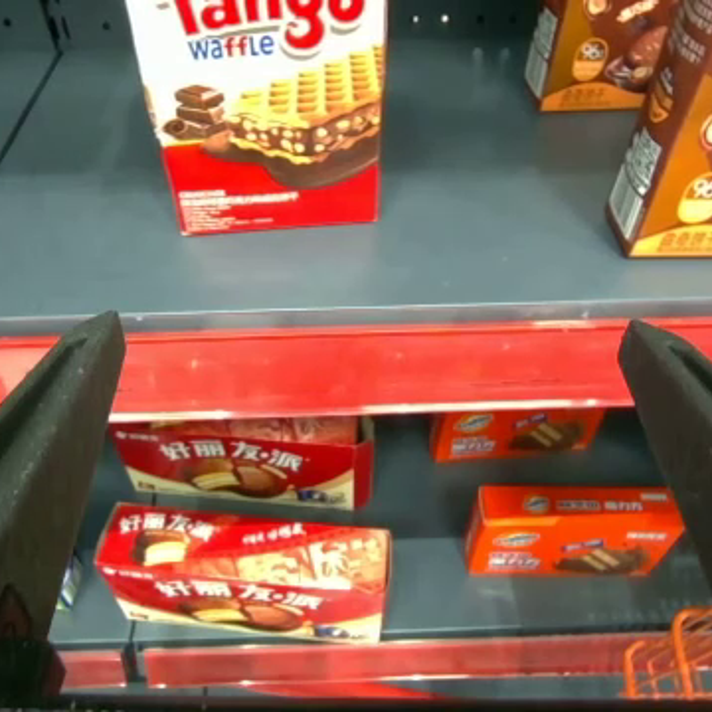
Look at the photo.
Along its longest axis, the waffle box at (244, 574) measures twenty-three centimetres.
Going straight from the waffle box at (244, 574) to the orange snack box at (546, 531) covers twenty-six centimetres.
